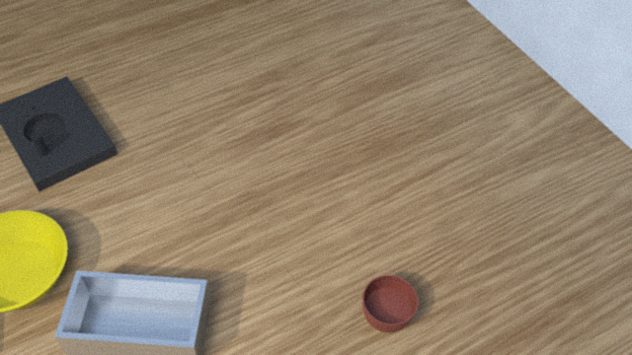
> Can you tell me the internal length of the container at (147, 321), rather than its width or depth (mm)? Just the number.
109
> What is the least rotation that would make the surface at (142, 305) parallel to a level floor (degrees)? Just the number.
0
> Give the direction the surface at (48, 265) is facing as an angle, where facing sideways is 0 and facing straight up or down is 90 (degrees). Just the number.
90
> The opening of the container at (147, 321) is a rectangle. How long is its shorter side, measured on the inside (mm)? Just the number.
54
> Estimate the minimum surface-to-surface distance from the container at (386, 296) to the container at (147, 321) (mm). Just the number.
141
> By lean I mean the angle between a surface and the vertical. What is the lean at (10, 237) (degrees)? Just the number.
31
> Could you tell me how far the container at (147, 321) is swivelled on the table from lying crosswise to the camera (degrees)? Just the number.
4
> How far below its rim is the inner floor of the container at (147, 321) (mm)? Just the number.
35
